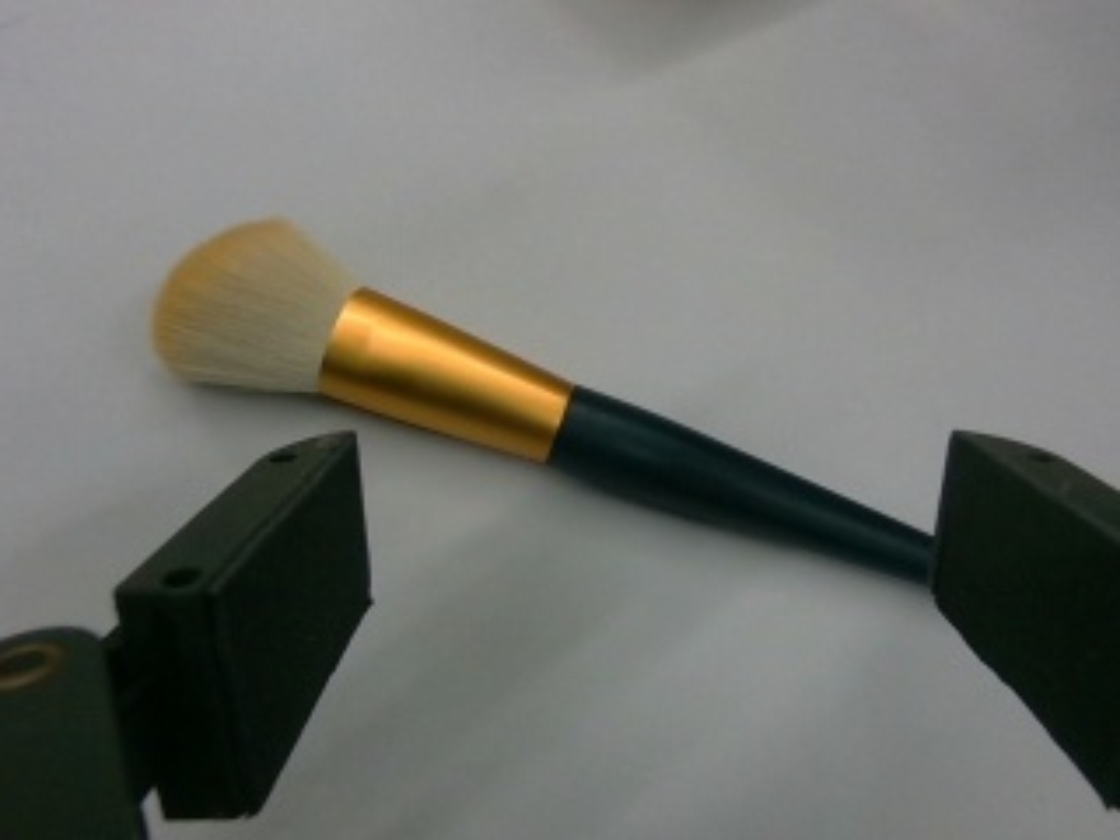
In reality, the gold ferrule at 407,369 is 19 mm wide.
Measured end to end, the gold ferrule at 407,369 is approximately 47 mm.
The camera depth at the brush at 267,323 is 143 mm.
Looking through the camera, the gold ferrule at 407,369 is about 148 mm away.
